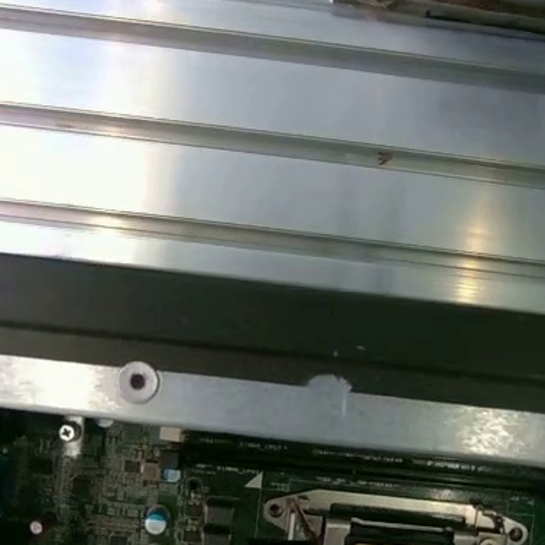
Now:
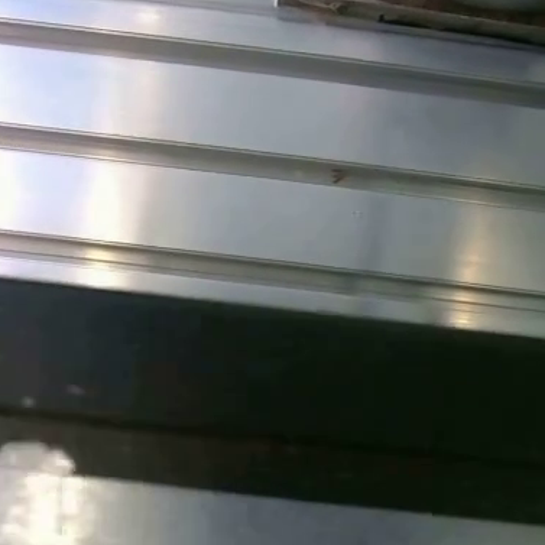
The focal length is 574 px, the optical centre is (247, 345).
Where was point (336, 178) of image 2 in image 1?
[381, 160]
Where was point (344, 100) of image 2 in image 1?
[392, 90]
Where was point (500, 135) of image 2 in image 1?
[531, 122]
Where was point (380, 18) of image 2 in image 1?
[427, 13]
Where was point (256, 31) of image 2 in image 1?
[314, 26]
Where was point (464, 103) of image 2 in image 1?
[499, 92]
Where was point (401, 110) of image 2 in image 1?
[442, 99]
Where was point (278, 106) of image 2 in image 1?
[333, 96]
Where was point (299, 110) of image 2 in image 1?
[352, 100]
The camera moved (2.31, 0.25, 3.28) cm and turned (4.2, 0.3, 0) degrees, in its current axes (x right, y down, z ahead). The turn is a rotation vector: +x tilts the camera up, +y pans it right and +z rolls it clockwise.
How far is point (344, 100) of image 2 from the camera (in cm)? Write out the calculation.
In image 1: (392, 90)
Lens distortion: small
Without the rotation = (392, 90) rotated by (-4.2, -0.3, 0) degrees = (385, 139)
Parallax in x = 385 - 344 = 41 px
Pixels from centre = 385 - 247 = 138 px
Depth = (focal length × move right - pixels from centre × move ahead) / parallax = (574 × 2.31 - 138 × 3.28) / 41 = (1325.94 - 452.64) / 41 = 873.3 / 41 = 21.3 cm
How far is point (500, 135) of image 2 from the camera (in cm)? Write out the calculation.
In image 1: (531, 122)
Lens distortion: small
Without the rotation = (531, 122) rotated by (-4.2, -0.3, 0) degrees = (520, 170)
Parallax in y = 170 - 135 = 35 px
Pixels from centre = 170 - 345 = -175 px
Depth = (focal length × move down - pixels from centre × move ahead) / parallax = (574 × 0.25 - (-175) × 3.28) / 35 = (143.5 - (-574)) / 35 = 717.5 / 35 = 20.5 cm
